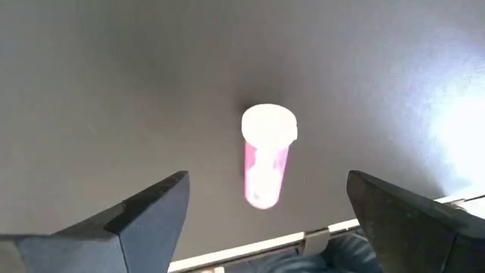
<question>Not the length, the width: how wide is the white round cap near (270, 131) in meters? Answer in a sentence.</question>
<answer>The breadth of the white round cap near (270, 131) is about 0.028 meters.</answer>
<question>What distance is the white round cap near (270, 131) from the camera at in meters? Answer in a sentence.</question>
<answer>From the lens, the white round cap near (270, 131) is about 0.125 meters away.</answer>
